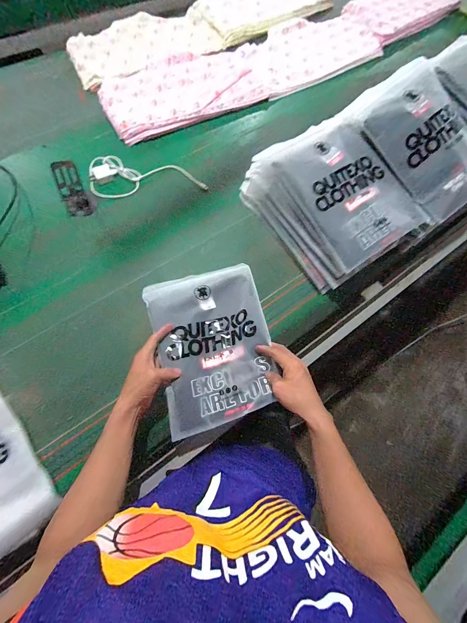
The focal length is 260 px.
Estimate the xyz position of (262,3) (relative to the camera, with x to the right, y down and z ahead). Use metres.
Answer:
(0.111, -1.162, 0.987)

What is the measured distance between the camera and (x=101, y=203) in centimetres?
69.6

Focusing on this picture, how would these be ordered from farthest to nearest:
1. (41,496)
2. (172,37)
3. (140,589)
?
(172,37) → (41,496) → (140,589)

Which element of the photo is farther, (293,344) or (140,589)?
(293,344)

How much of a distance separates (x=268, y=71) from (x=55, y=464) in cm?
126.0

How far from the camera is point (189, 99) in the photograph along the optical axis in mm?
801

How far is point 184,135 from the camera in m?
0.793

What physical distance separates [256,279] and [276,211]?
0.572ft

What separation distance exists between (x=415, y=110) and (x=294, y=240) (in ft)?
1.233

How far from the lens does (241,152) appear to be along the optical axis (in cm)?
78.9

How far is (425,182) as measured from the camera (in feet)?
1.959

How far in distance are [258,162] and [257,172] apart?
0.80 inches

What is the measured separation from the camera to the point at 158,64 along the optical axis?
85.3cm

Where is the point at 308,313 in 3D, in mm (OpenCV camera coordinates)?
(185, 4, 648)

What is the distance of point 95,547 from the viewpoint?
0.249 meters

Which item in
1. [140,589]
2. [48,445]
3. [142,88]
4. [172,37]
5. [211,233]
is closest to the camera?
[140,589]

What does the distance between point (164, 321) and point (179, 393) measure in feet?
0.475

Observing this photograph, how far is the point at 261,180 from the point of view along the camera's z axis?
639 mm

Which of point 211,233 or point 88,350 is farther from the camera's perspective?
point 211,233

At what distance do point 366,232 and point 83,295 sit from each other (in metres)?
0.655

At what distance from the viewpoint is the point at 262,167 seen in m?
0.618

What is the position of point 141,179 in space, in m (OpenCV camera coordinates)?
(-0.254, -0.366, 0.726)

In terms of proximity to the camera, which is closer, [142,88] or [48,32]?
[142,88]
